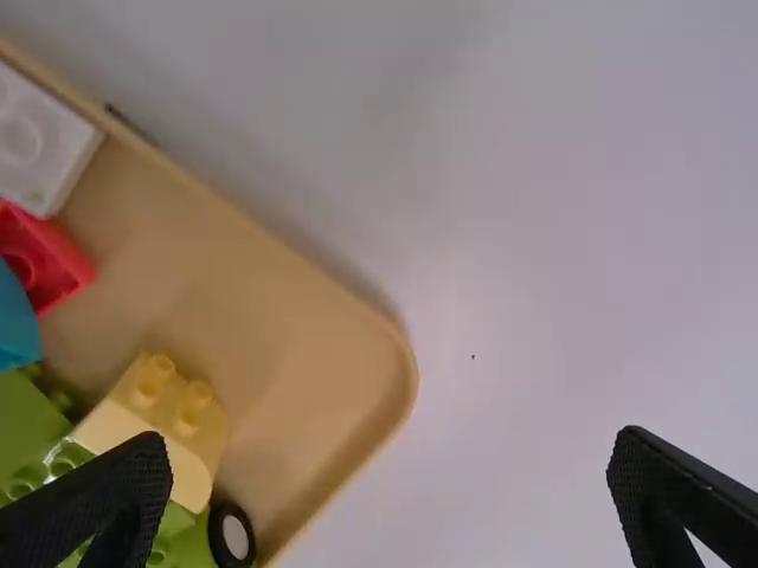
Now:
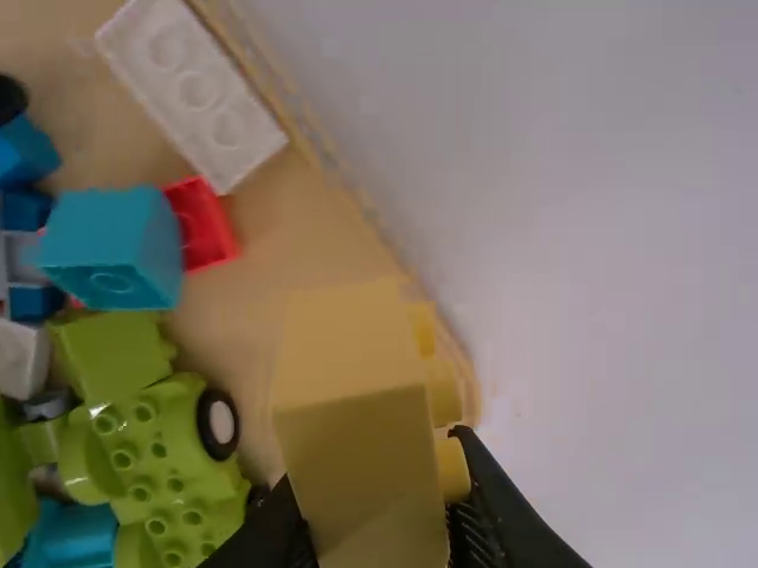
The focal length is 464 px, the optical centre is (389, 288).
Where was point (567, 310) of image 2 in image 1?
[473, 230]
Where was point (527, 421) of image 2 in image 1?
[468, 355]
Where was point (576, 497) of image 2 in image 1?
[538, 412]
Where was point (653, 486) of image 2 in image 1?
[609, 379]
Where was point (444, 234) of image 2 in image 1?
[317, 188]
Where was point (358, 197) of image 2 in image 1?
[205, 174]
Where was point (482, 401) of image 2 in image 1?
[416, 349]
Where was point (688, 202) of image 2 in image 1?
[565, 78]
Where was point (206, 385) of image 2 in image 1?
hidden
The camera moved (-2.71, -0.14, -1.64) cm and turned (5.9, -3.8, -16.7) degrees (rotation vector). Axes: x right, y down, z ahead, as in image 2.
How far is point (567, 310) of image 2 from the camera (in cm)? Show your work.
Same point in image 1: (473, 230)
Lens distortion: small
Corrected for the turn = (473, 230) rotated by (-5.9, 3.8, 16.7) degrees = (511, 308)
Disparity in x = 511 - 567 = -56 px
Pixels from centre = 511 - 389 = 122 px
Depth = (focal length · move right - pixels from centre · move ahead) / disparity = (464 · (-2.71) - 122 · (-1.64)) / (-56) = (-1257.44 - (-200.08)) / (-56) = -1057.36 / (-56) = 18.9 cm
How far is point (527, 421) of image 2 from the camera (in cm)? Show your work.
Same point in image 1: (468, 355)
Lens distortion: small
Corrected for the turn = (468, 355) rotated by (-5.9, 3.8, 16.7) degrees = (471, 431)
Disparity in x = 471 - 527 = -56 px
Pixels from centre = 471 - 389 = 82 px
Depth = (focal length · move right - pixels from centre · move ahead) / disparity = (464 · (-2.71) - 82 · (-1.64)) / (-56) = (-1257.44 - (-134.48)) / (-56) = -1122.96 / (-56) = 20.1 cm
